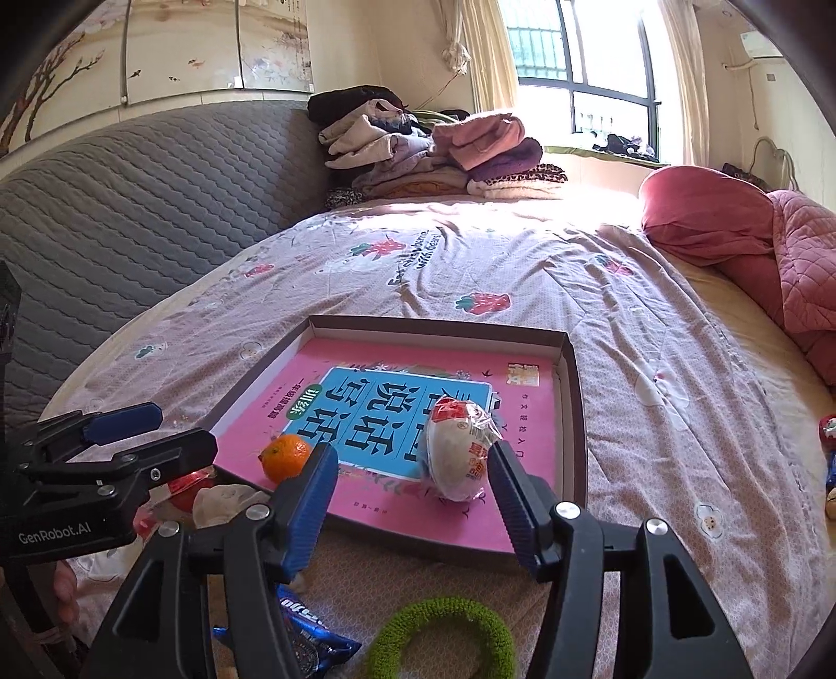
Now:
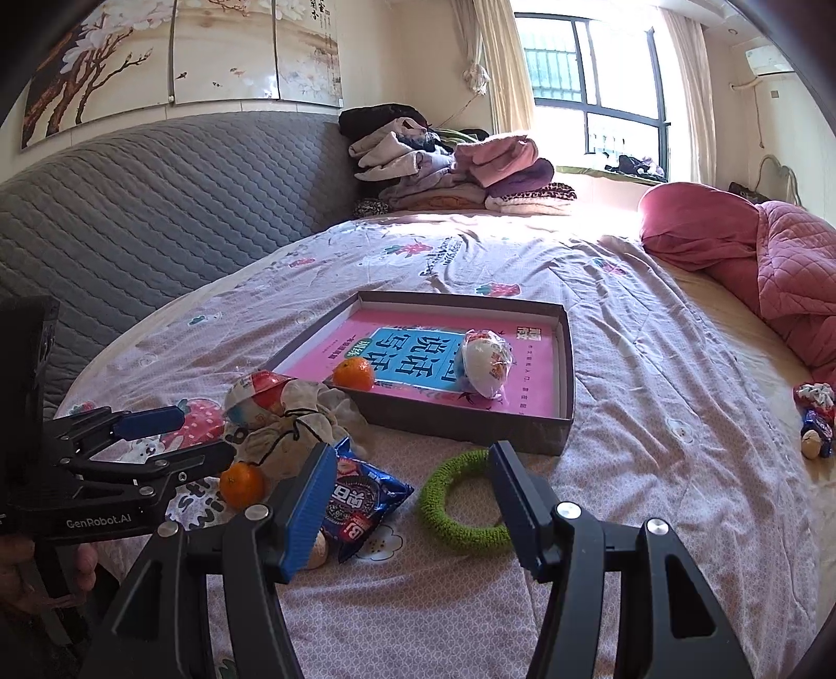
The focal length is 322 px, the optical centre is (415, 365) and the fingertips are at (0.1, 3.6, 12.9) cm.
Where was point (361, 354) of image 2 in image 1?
[307, 412]
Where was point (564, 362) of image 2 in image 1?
[571, 427]
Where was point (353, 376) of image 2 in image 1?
[284, 469]
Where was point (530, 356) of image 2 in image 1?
[524, 414]
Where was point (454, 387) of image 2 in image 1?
[421, 473]
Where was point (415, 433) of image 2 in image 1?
[369, 545]
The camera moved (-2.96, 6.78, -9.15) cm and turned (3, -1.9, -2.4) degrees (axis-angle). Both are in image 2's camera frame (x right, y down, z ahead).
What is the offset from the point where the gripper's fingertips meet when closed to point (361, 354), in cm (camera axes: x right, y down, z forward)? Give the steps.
In image 1: (307, 412)
Lens distortion: small
With the camera's turn undone = (307, 412) rotated by (-3, 1.9, 2.4) degrees = (316, 424)
Disparity in y = 424 - 354 = 70 px
Pixels from centre = 424 - 365 = 59 px
Depth = (focal length * move down - pixels from centre * move ahead) / disparity = (322 * 6.78 - 59 * (-9.15)) / 70 = (2183.16 - (-539.85)) / 70 = 2723.01 / 70 = 38.9 cm
Right of the camera = (x - centre x) * depth / focal length = (361 - 415) * 38.9 / 322 = -6.5 cm
Down from the camera = (y - centre y) * depth / focal length = (354 - 365) * 38.9 / 322 = -1.3 cm
From the fingertips = (right, down, depth) - fingertips = (-6.5, -1.3, 38.9) - (0.1, 3.6, 12.9) = (-6.6, -4.9, 26.0) cm
Between the fingers? no
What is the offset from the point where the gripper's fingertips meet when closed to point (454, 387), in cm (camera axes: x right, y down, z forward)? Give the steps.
In image 1: (421, 473)
Lens distortion: small
With the camera's turn undone = (421, 473) rotated by (-3, 1.9, 2.4) degrees = (427, 493)
Disparity in y = 493 - 387 = 106 px
Pixels from centre = 493 - 365 = 128 px
Depth = (focal length * move down - pixels from centre * move ahead) / disparity = (322 * 6.78 - 128 * (-9.15)) / 106 = (2183.16 - (-1171.2)) / 106 = 3354.36 / 106 = 31.6 cm
Right of the camera = (x - centre x) * depth / focal length = (454 - 415) * 31.6 / 322 = 3.8 cm
Down from the camera = (y - centre y) * depth / focal length = (387 - 365) * 31.6 / 322 = 2.2 cm
From the fingertips = (right, down, depth) - fingertips = (3.8, 2.2, 31.6) - (0.1, 3.6, 12.9) = (3.7, -1.4, 18.7) cm
Between the fingers? no
